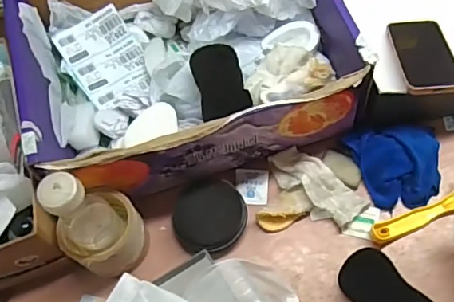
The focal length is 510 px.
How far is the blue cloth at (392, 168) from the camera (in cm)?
68.0
